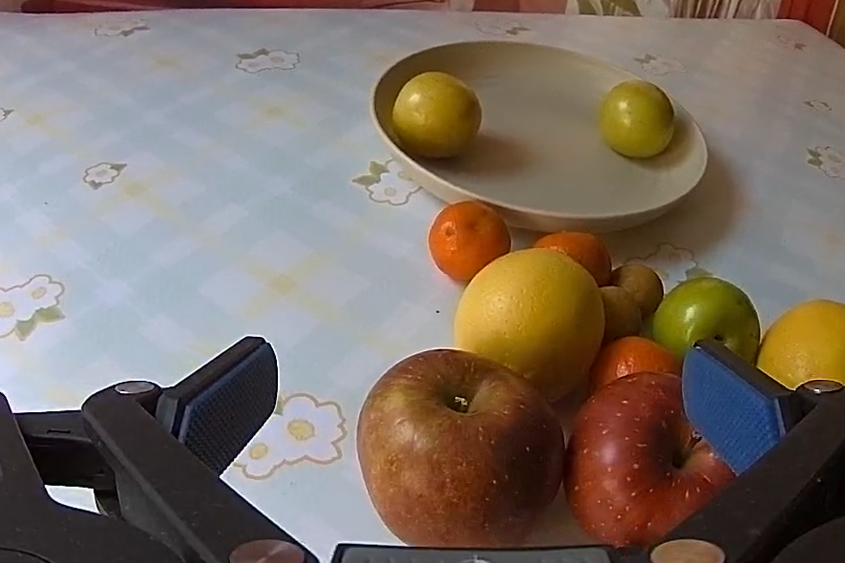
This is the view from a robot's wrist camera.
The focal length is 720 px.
**If a function returns true when its first argument is farther from the camera, does `check(the yellow-green round fruit near <434, 116>, the dark red apple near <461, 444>)` return true?**
Yes.

**Pulled directly away from the camera, would the dark red apple lead the way ahead of the yellow-green round fruit near <434, 116>?**
No.

